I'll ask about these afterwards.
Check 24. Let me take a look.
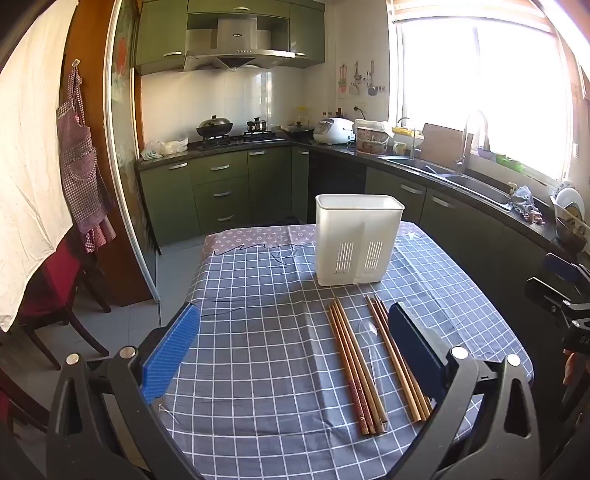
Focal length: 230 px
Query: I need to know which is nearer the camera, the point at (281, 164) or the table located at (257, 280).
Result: the table located at (257, 280)
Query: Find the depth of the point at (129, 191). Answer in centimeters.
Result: 109.3cm
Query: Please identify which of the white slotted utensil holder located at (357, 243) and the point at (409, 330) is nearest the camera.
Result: the point at (409, 330)
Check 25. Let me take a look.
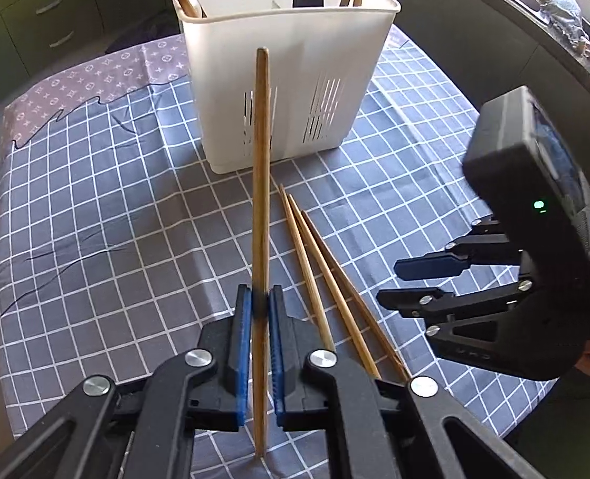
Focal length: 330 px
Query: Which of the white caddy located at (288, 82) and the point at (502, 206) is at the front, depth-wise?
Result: the point at (502, 206)
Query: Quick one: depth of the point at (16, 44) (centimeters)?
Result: 87.9cm
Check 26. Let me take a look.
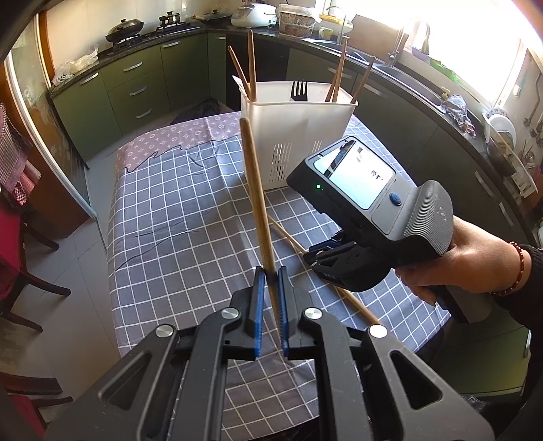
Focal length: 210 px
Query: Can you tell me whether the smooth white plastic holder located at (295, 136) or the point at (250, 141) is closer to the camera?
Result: the point at (250, 141)
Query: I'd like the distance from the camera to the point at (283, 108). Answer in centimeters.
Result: 20.1cm
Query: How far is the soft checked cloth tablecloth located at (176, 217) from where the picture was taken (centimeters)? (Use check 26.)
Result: 29.3cm
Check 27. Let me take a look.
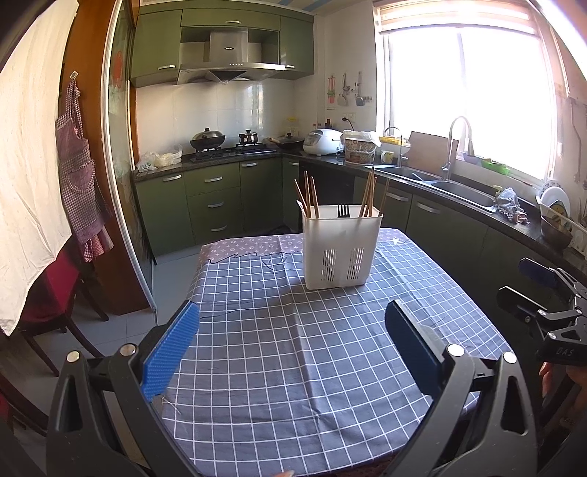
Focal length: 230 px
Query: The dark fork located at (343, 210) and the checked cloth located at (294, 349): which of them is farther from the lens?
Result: the dark fork
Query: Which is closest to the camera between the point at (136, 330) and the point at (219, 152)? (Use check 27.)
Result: the point at (136, 330)
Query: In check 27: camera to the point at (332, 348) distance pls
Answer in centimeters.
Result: 32.2cm
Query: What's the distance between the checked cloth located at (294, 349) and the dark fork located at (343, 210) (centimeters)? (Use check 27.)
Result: 27.0cm
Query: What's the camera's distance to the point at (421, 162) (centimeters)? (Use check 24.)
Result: 122.7cm
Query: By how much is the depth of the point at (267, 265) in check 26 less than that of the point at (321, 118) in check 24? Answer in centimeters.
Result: 193.0cm
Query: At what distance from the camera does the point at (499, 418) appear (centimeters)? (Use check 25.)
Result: 22.4cm
